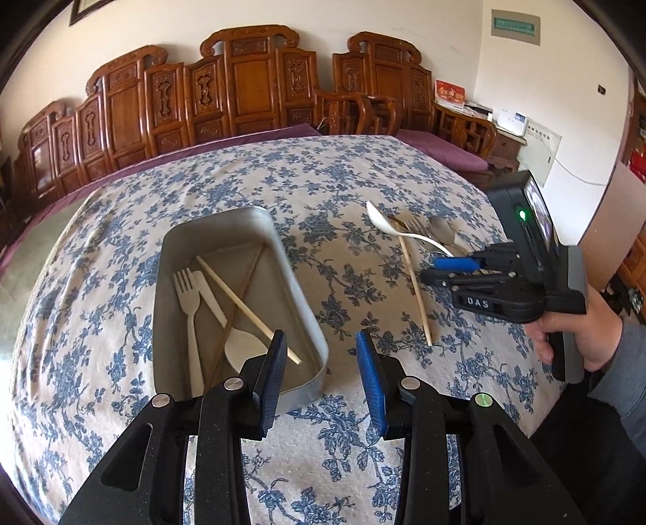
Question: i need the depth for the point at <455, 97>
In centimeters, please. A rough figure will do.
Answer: 124 centimeters

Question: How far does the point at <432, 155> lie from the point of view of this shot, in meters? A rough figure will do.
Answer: 0.91 meters

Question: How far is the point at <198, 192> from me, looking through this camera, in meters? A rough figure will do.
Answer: 0.41 meters

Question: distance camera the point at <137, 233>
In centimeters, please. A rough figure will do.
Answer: 32 centimeters

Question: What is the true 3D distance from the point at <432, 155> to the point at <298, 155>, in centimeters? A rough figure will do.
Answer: 69 centimeters

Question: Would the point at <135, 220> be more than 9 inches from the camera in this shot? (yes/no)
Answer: yes

